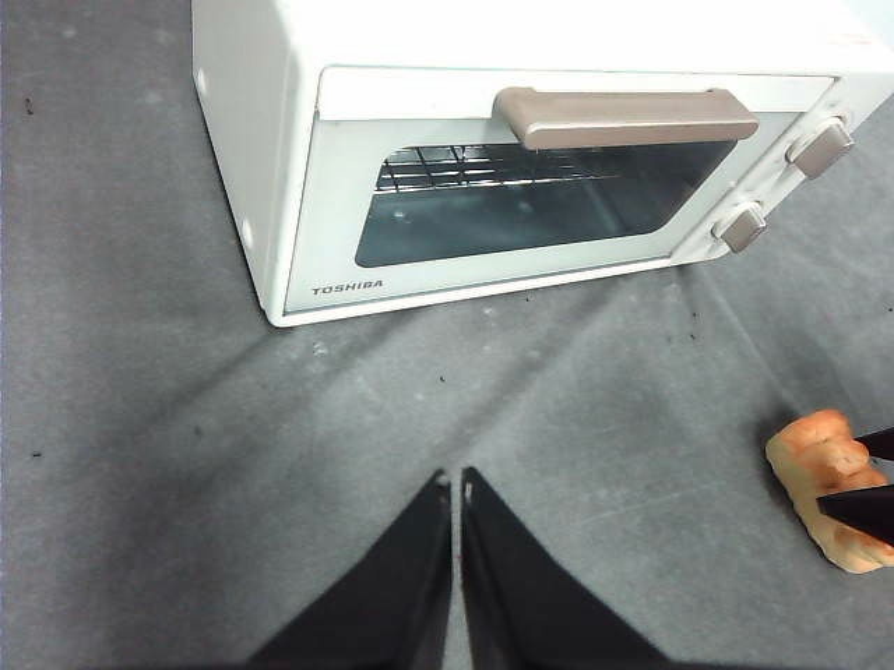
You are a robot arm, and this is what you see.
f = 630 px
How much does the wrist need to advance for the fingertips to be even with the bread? around 24.8 cm
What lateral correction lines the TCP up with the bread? right 23.3 cm
